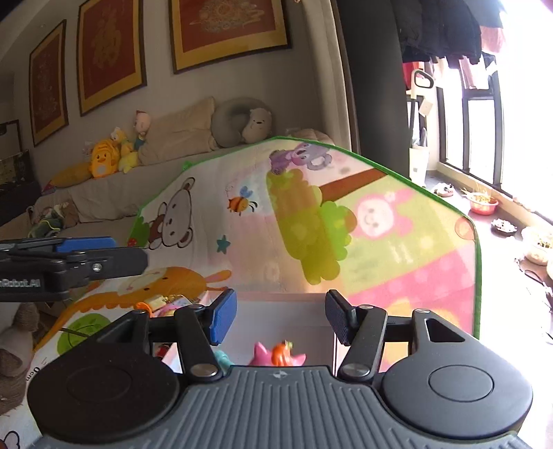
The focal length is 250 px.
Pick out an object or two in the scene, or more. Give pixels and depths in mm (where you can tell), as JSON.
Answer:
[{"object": "pink toy", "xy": [261, 354]}, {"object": "orange toy", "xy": [282, 352]}, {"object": "fuzzy cartoon-print blanket", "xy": [380, 242], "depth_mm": 418}]

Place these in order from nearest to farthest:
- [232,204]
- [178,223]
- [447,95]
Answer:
[232,204] < [178,223] < [447,95]

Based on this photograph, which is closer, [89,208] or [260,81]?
[260,81]

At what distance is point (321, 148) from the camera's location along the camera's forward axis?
1.865ft

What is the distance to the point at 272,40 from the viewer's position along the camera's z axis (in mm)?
1088

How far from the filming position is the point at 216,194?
640 millimetres

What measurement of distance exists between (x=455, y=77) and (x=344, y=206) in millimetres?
2517

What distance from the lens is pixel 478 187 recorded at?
2083mm

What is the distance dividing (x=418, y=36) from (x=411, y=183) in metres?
1.27

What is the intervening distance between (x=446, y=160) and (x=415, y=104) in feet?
7.45

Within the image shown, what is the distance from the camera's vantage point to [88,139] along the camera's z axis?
4.784 ft

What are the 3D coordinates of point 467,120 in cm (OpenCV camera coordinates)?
(216.1, -129.9, 216.5)

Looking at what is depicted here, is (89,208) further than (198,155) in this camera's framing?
Yes

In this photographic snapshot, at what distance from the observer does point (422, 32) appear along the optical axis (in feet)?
3.20

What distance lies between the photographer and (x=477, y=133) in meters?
2.08

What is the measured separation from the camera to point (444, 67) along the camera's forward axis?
4.483ft

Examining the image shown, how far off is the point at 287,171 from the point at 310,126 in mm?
819

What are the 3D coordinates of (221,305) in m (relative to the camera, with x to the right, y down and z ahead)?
(-0.025, 0.031, 0.105)
